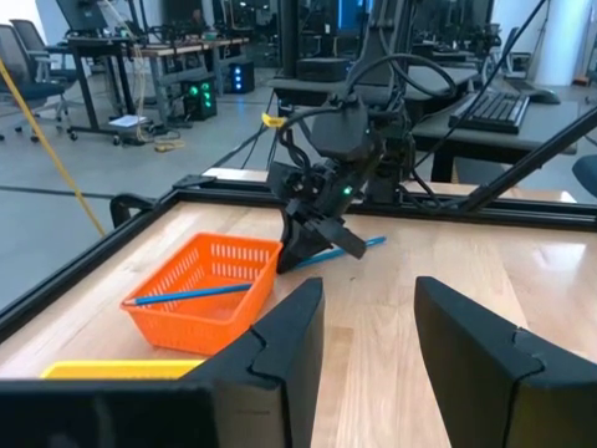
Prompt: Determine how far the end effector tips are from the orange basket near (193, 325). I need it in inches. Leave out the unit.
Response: 11.8

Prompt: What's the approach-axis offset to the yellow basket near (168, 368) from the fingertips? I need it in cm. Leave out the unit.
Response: 15.7

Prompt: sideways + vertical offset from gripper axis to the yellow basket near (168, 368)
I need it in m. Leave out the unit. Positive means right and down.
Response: [-0.141, 0.153]

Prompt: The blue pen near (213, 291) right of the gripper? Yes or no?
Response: No

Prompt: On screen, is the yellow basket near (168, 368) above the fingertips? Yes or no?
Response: No

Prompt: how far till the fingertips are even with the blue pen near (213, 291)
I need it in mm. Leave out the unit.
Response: 290

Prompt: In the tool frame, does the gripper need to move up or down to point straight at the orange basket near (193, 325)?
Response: down

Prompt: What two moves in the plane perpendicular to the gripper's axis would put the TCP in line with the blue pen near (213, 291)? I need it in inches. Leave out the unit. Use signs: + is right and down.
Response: [-5.7, 6.3]

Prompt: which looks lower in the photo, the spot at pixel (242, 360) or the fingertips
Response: The spot at pixel (242, 360)

